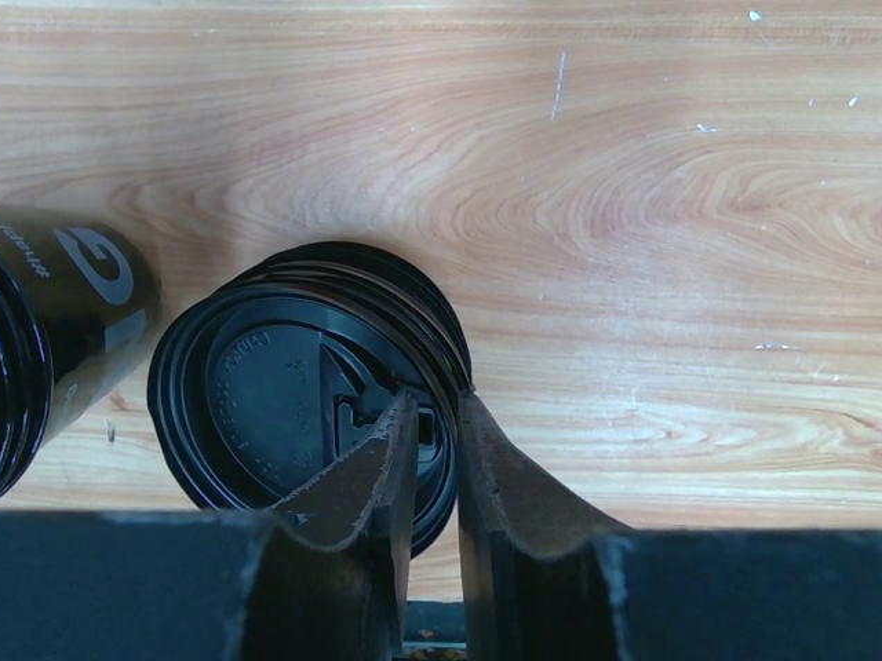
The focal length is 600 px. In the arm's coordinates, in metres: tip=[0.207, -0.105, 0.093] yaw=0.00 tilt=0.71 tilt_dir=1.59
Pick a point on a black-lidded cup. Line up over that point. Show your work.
Black-lidded cup: at (3, 295)
Spot straight below the gripper: (436, 403)
Offset right in the image ~ -0.096 m
Offset up in the image ~ 0.028 m
Image right, in the arm's axes = (cos(yaw), sin(yaw)) = (cos(0.00), sin(0.00)) = (1.000, 0.000)
Image up, in the arm's axes = (-sin(yaw), cos(yaw)) = (0.000, 1.000)
Move = offset right * image right + offset up * image up = -0.096 * (1.000, 0.000) + 0.028 * (0.000, 1.000) = (-0.096, 0.028) m
Goal = tip + move = (0.207, -0.105) + (-0.096, 0.028) = (0.111, -0.077) m
Distance to move = sqrt((-0.096)**2 + 0.028**2) = 0.100 m
Lined up already (within 0.02 m)? 0.100 >= 0.02, so no
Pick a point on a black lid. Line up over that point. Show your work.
Black lid: at (287, 361)
Spot straight below the gripper: (436, 403)
Offset right in the image ~ -0.040 m
Offset up in the image ~ 0.008 m
Image right, in the arm's axes = (cos(yaw), sin(yaw)) = (cos(0.00), sin(0.00)) = (1.000, 0.000)
Image up, in the arm's axes = (-sin(yaw), cos(yaw)) = (0.000, 1.000)
Move = offset right * image right + offset up * image up = -0.040 * (1.000, 0.000) + 0.008 * (0.000, 1.000) = (-0.040, 0.008) m
Goal = tip + move = (0.207, -0.105) + (-0.040, 0.008) = (0.167, -0.097) m
Distance to move = sqrt((-0.040)**2 + 0.008**2) = 0.041 m
Lined up already (within 0.02 m)? 0.041 >= 0.02, so no
